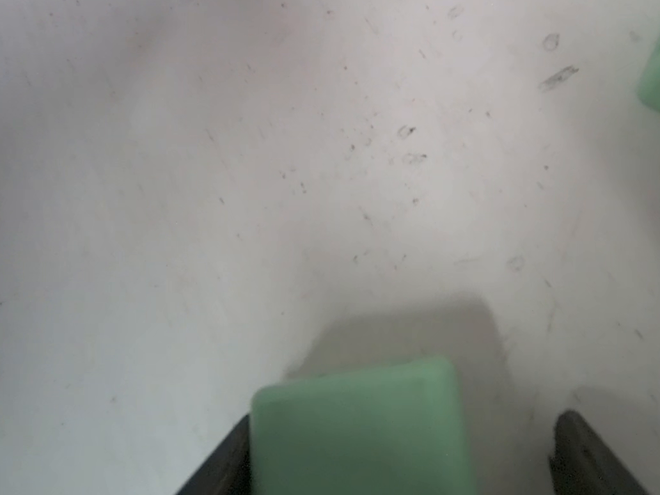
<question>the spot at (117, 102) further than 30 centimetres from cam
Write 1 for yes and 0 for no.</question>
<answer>0</answer>
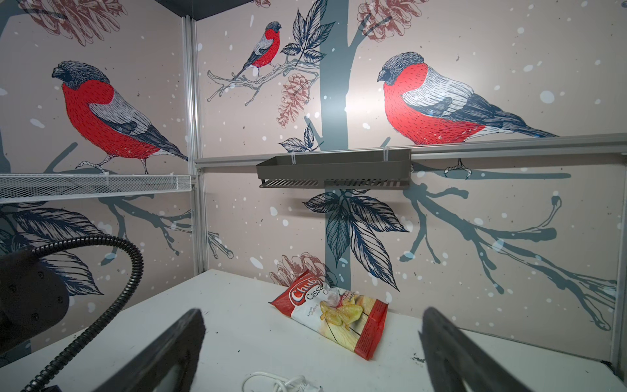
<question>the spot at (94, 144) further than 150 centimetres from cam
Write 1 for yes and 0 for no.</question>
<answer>0</answer>
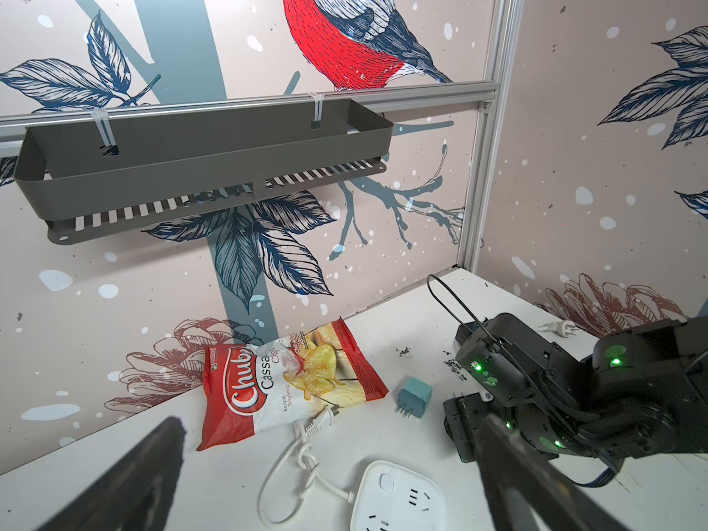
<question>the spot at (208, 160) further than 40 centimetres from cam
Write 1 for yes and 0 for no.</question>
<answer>0</answer>
